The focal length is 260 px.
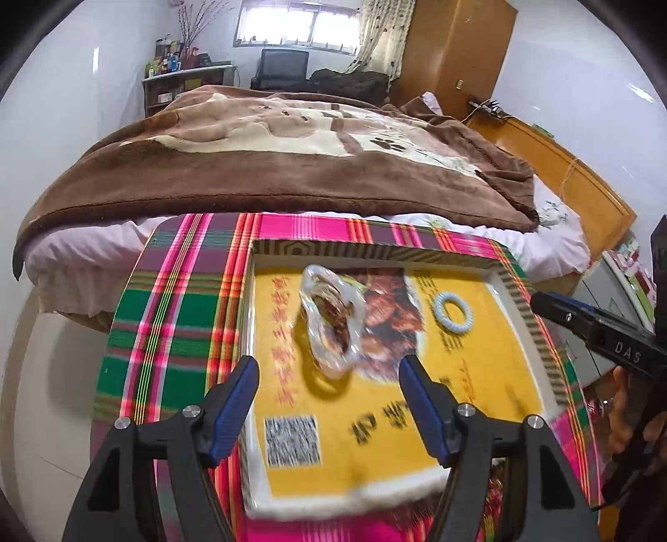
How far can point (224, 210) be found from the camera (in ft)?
1.239

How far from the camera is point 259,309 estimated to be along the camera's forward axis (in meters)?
0.228

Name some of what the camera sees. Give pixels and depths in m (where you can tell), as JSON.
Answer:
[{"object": "shallow box tray", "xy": [374, 250], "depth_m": 0.271}, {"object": "brown blanket", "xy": [271, 167], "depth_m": 0.488}, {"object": "wooden headboard", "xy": [583, 184]}, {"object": "pale blue spiral hair tie", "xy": [451, 312]}]

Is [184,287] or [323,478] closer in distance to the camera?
[323,478]

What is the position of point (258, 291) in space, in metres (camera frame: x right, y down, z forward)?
(-0.069, 0.000, 0.239)

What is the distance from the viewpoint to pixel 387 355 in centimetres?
21.8

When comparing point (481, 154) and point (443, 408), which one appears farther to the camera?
point (481, 154)

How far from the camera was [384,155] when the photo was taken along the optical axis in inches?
26.49

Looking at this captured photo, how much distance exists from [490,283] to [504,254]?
0.427 feet

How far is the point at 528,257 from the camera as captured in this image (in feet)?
1.822

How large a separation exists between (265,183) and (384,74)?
2246 mm

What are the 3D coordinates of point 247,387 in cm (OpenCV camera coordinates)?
(-3.6, 4.2, 10.2)

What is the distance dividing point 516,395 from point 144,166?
0.721 m

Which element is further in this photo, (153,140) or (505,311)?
(153,140)

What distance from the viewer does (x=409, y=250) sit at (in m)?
0.277

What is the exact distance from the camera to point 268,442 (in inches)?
6.16

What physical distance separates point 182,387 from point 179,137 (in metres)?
0.568

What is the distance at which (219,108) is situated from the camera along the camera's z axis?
0.641 meters
